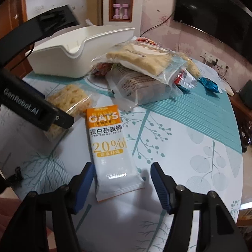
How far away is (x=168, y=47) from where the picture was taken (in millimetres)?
1118

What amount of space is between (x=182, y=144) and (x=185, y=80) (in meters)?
0.131

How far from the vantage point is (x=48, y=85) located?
0.234 m

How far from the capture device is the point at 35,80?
25.6 cm

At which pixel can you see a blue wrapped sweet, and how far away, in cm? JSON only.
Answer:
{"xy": [209, 85], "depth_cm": 23.9}

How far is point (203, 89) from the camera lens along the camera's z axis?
25.5cm

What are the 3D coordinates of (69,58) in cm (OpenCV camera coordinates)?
(-10.7, -13.3, 18.6)

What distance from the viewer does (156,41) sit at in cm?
111.5

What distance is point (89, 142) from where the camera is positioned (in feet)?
0.504

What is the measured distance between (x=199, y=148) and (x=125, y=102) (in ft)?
0.446

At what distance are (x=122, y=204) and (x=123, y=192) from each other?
15mm

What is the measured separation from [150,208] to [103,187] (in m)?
0.058

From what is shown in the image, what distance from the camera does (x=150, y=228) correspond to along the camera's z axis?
0.093 metres

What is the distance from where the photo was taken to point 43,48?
7.12 inches

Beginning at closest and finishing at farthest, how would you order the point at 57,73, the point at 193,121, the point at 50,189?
the point at 50,189, the point at 193,121, the point at 57,73

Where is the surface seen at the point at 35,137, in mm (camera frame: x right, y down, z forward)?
(-146, 16, 151)

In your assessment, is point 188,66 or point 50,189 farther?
point 188,66

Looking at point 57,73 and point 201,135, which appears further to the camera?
point 57,73
